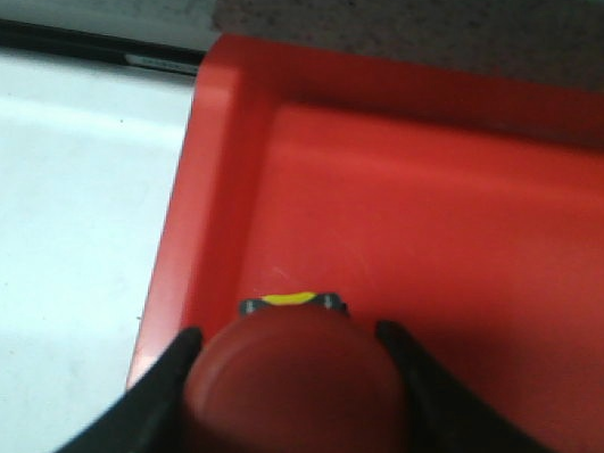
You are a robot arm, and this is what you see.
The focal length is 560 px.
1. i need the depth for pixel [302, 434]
3.3 in.
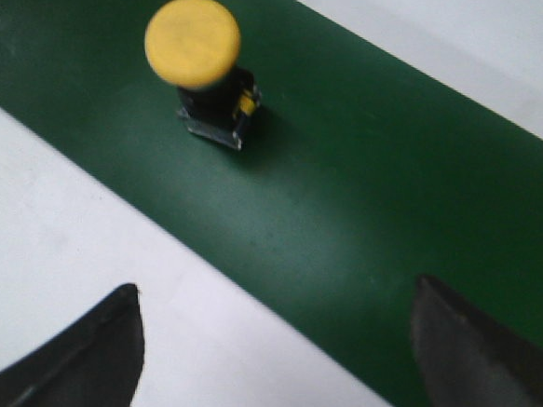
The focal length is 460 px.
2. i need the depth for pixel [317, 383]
11.0 in.
